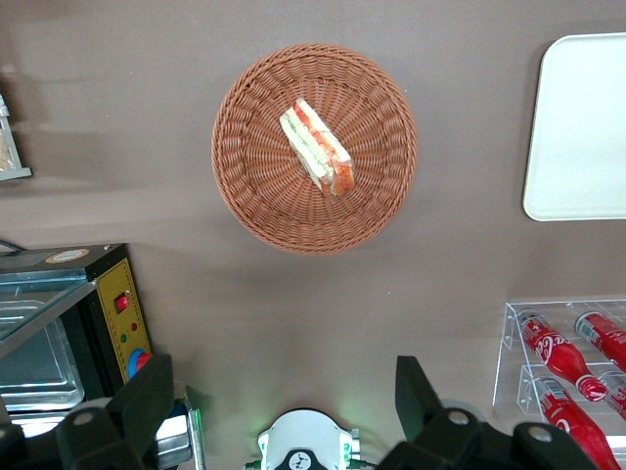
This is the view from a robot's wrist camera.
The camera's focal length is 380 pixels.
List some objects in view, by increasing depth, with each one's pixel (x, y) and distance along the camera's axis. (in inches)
1. wrapped sandwich: [328, 163]; 18.4 in
2. black toaster oven: [73, 329]; 21.7 in
3. red soda bottle: [558, 406]; 21.9 in
4. red soda bottle: [555, 351]; 21.9 in
5. white rectangular tray: [576, 170]; 22.9 in
6. round wicker basket: [258, 175]; 23.4 in
7. clear plastic bin: [41, 374]; 24.4 in
8. red soda bottle: [593, 326]; 24.8 in
9. clear plastic bin: [515, 400]; 28.0 in

